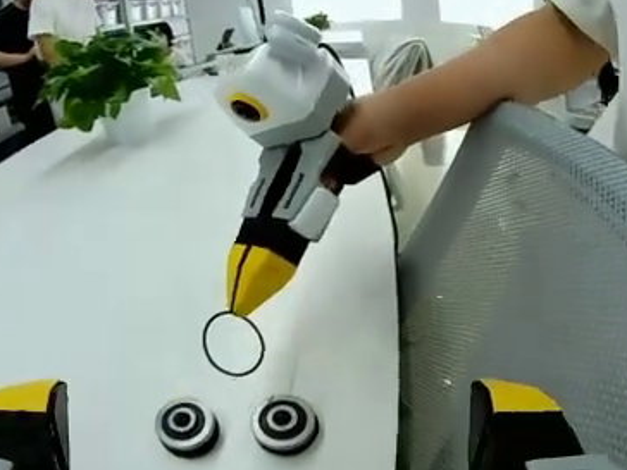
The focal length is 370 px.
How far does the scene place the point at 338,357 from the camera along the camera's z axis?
0.277 meters

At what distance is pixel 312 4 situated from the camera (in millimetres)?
4421

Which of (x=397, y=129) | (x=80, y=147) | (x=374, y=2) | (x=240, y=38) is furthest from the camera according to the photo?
(x=374, y=2)

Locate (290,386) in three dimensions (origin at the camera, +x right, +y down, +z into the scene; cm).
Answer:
(-1.6, 11.3, 25.6)

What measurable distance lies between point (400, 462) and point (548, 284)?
0.153m

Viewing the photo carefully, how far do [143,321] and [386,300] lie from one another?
229 mm

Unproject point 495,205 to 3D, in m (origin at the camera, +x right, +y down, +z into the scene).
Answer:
(0.142, -0.021, 0.259)

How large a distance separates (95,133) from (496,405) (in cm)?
118.3

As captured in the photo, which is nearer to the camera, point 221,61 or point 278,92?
point 278,92

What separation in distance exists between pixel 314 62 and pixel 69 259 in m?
0.400

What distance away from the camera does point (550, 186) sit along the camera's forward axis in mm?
209

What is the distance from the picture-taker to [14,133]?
1792 millimetres

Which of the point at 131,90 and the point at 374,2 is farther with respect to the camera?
the point at 374,2

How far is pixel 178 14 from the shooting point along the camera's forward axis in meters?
3.552

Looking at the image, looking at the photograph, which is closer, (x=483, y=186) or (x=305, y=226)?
(x=305, y=226)

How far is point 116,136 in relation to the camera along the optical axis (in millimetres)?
782

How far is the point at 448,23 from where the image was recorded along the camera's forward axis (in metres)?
4.372

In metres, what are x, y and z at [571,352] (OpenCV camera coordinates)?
(0.141, 0.064, 0.155)

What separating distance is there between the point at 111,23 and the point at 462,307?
3552 millimetres

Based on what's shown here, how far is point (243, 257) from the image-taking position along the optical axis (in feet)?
0.786

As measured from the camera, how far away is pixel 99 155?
75.3 centimetres

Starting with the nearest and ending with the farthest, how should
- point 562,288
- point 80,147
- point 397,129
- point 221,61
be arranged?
point 562,288, point 397,129, point 80,147, point 221,61

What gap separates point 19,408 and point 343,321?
0.266 m
